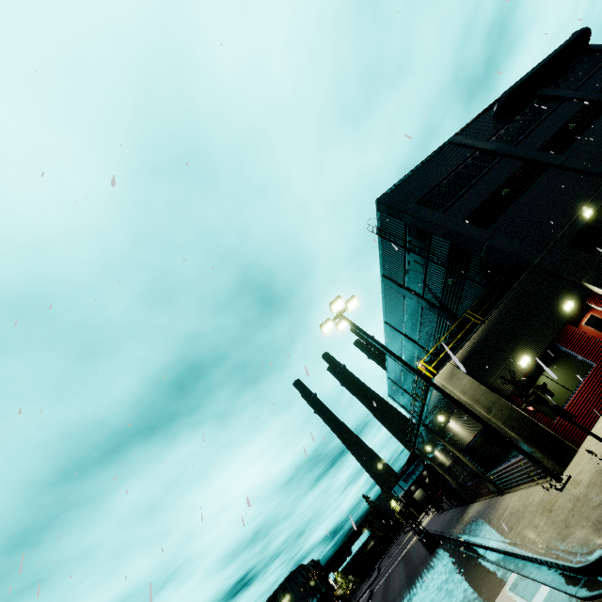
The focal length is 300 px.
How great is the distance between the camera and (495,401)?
38.9ft

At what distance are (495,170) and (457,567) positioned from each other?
2276cm

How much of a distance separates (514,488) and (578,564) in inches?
430

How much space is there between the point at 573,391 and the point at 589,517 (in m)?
6.44

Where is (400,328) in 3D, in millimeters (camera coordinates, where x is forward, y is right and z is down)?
(31656, 10437, 2918)

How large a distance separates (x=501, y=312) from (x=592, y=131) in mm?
16126

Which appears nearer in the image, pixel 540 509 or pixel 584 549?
pixel 584 549

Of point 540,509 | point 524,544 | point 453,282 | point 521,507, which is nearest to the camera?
point 524,544

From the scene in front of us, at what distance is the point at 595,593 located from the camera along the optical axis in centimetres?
540

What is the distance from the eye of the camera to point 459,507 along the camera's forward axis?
27172 mm

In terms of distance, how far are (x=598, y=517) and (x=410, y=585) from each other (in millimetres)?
22922

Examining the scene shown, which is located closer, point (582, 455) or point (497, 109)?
point (582, 455)

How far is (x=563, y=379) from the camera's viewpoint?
12000 millimetres

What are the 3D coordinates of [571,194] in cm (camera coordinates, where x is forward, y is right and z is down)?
(1711, 1537, -607)

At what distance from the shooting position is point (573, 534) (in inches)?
272

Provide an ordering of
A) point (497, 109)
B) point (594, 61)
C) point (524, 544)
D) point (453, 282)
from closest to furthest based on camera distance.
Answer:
point (524, 544)
point (453, 282)
point (497, 109)
point (594, 61)

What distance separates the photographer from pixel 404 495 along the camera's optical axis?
77625 mm

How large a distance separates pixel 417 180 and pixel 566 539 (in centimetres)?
2006

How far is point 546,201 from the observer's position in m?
17.2

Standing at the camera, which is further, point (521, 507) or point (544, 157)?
point (544, 157)

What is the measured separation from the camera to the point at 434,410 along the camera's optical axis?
1638cm

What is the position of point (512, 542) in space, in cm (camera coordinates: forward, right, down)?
(984, 691, 789)

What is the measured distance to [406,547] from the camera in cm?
4825
